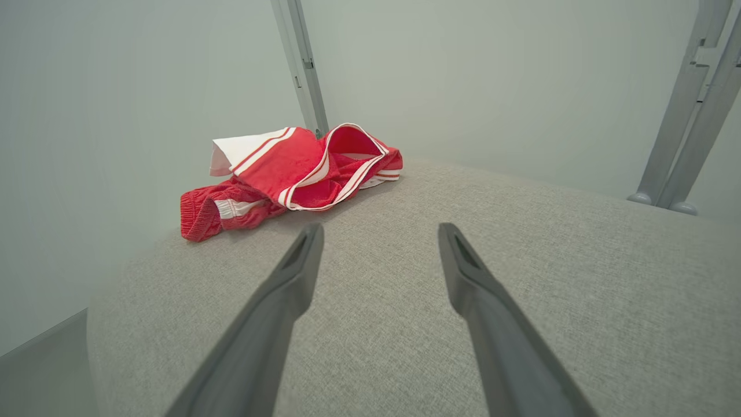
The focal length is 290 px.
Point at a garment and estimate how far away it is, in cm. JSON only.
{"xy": [297, 172], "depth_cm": 35.2}
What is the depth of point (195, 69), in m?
0.73
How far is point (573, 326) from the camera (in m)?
0.19
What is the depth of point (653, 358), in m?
0.17
